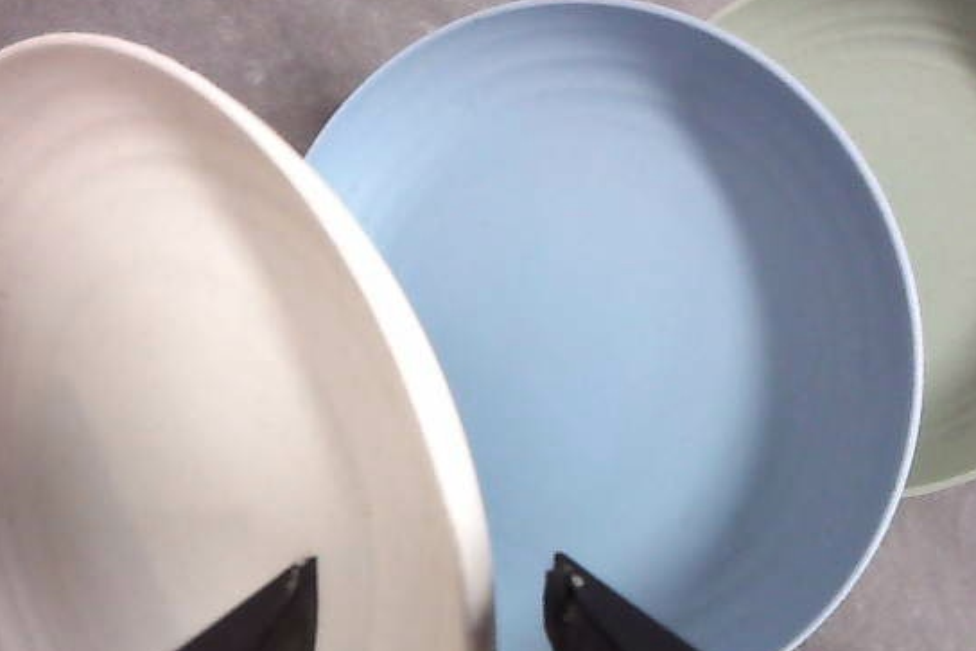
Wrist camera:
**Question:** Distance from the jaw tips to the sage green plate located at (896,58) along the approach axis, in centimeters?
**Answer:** 21.9 cm

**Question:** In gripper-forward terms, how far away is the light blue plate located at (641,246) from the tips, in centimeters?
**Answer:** 12.5 cm

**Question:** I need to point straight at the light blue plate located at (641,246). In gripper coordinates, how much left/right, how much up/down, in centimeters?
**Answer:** 6.1 cm to the right, then 3.6 cm up

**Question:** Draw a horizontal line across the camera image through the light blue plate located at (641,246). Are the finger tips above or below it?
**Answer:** below

